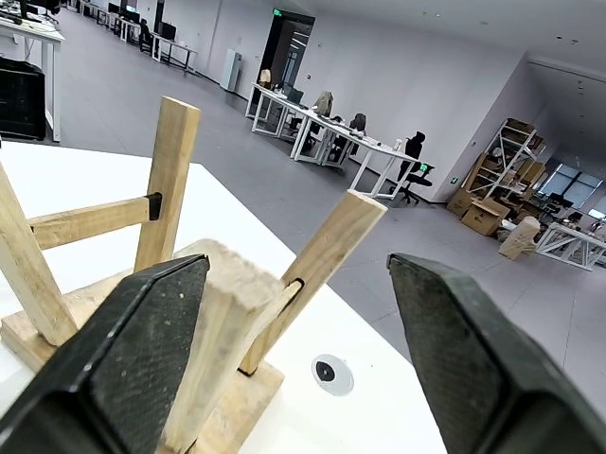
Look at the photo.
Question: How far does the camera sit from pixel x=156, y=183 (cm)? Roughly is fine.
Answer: Around 21 centimeters

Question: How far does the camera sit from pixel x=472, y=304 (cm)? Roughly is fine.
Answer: Around 6 centimeters

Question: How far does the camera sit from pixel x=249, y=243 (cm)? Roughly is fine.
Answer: Around 56 centimeters

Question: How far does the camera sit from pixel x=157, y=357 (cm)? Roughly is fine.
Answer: Around 7 centimeters

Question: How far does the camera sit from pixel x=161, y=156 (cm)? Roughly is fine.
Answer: Around 20 centimeters

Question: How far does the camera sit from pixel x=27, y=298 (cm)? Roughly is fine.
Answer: Around 19 centimeters

